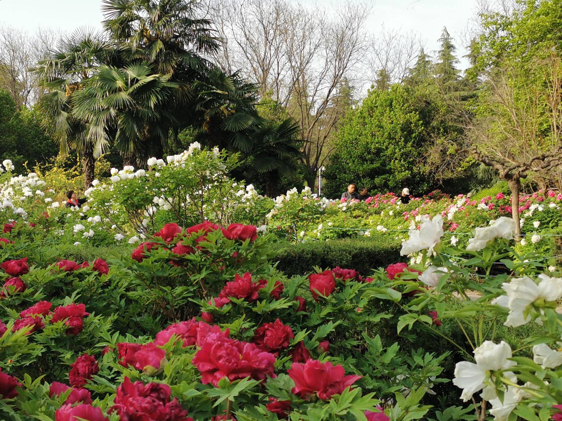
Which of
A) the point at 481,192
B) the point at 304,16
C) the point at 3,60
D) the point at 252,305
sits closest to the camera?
the point at 252,305

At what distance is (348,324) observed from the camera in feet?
7.18

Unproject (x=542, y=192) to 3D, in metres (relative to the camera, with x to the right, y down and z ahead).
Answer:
(6.31, -0.43, 14.51)

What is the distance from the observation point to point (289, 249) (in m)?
5.93

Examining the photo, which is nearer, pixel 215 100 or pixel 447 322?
pixel 447 322

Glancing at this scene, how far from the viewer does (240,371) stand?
4.03ft

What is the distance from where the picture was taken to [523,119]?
635 inches

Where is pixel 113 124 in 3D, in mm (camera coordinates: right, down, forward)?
(-5223, -2683, 17348)

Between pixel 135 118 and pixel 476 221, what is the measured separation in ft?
33.6

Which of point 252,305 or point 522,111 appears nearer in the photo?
point 252,305

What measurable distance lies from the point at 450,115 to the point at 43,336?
28959mm

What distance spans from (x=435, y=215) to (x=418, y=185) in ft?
46.9

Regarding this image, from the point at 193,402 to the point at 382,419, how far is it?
422 mm

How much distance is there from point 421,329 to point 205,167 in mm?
5212

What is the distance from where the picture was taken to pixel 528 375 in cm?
127

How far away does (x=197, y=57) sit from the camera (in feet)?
60.6

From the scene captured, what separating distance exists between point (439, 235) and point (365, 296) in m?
0.43

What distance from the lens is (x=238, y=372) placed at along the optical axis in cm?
123

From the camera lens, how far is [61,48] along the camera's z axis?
18974 mm

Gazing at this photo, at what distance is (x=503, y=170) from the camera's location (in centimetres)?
766

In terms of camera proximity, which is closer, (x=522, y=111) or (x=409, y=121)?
(x=522, y=111)

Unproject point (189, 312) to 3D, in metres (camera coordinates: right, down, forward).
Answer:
(-0.42, 0.47, 2.58)

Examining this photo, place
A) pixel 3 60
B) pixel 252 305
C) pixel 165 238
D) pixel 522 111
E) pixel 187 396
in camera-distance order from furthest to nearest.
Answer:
1. pixel 3 60
2. pixel 522 111
3. pixel 165 238
4. pixel 252 305
5. pixel 187 396
